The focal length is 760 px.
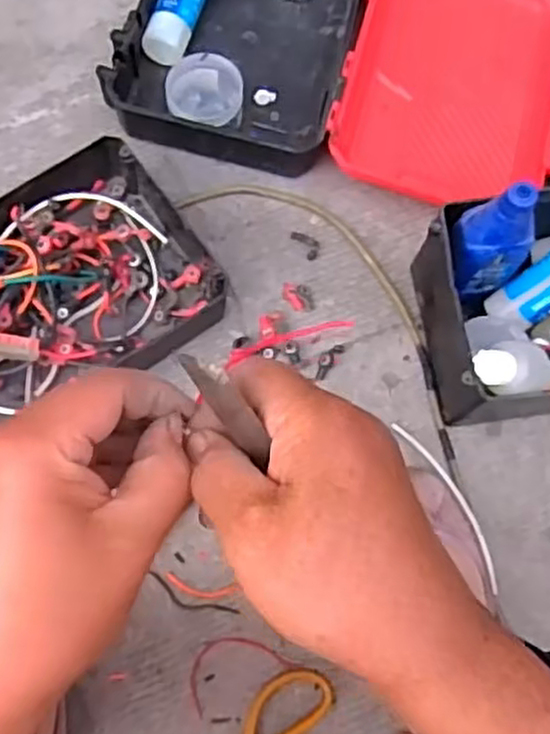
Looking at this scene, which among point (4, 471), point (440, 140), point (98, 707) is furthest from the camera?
point (440, 140)

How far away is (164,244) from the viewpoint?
2.664ft

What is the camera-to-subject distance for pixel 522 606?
2.439 ft

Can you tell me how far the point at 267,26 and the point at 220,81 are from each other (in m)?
0.131

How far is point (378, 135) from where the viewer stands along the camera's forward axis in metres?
0.854

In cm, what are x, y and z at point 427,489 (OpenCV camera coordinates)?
(14.6, 11.7, 73.5)

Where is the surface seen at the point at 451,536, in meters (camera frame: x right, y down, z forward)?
(0.164, 0.158, 0.713)

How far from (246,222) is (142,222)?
0.118m

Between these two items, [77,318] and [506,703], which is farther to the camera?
[77,318]

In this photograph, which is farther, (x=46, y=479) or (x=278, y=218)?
(x=278, y=218)

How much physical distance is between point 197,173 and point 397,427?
1.206 ft

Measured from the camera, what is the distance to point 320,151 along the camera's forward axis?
2.775 feet

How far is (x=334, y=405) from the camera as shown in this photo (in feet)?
0.858

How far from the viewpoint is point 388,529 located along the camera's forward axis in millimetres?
238

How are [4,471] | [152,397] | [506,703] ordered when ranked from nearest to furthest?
[506,703] → [4,471] → [152,397]

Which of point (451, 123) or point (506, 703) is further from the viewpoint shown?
point (451, 123)

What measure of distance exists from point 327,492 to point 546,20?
882 millimetres

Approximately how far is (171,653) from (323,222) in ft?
1.571

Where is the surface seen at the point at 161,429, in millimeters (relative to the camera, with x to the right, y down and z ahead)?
(-42, 23, 280)

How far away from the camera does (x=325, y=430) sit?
0.253 m

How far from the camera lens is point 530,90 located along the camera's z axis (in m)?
0.908

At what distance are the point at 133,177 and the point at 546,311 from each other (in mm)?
444

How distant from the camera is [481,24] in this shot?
941 mm
